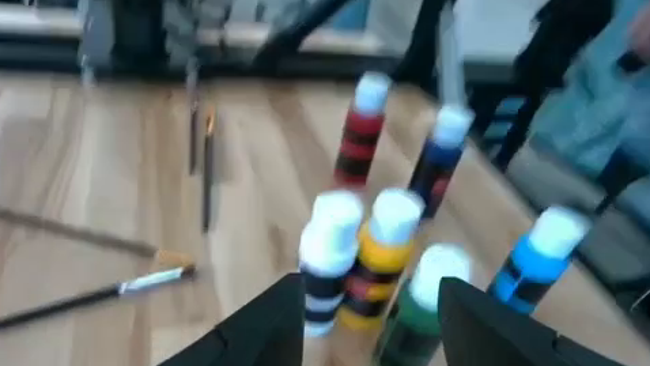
closest to end effector among the white-and-black bottle seen at (332, 256) and the blue bottle seen at (537, 256): the white-and-black bottle
